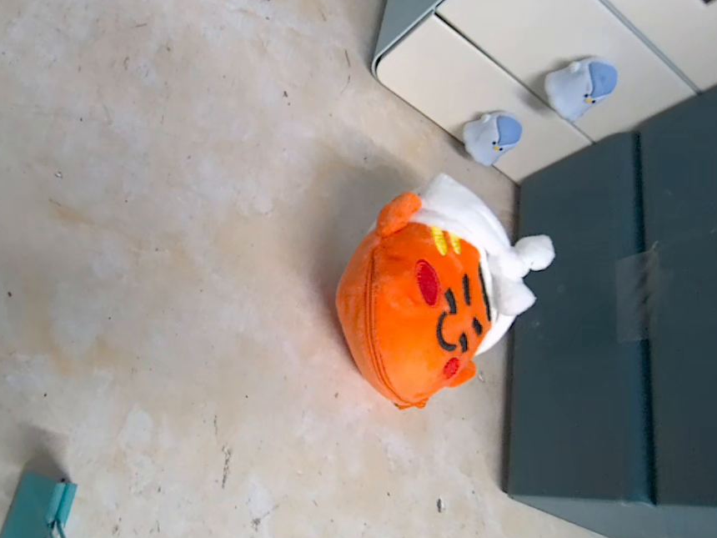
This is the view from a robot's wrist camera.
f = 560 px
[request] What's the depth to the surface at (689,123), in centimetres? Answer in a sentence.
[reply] Along the camera's viewing axis, the surface at (689,123) is 35.3 centimetres out.
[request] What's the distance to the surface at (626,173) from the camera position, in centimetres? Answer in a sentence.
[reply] The surface at (626,173) sits 37.0 centimetres from the camera.
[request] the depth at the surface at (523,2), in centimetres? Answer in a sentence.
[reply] From where the picture was taken, the surface at (523,2) is about 32.8 centimetres away.
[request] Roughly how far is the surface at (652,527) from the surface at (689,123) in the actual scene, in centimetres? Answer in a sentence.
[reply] The surface at (689,123) lies at a distance from the surface at (652,527) of about 19.8 centimetres.
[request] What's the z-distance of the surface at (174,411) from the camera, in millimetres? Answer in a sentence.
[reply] Relative to the camera, the surface at (174,411) sits at a depth of 233 millimetres.
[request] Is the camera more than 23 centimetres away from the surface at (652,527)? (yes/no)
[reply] Yes
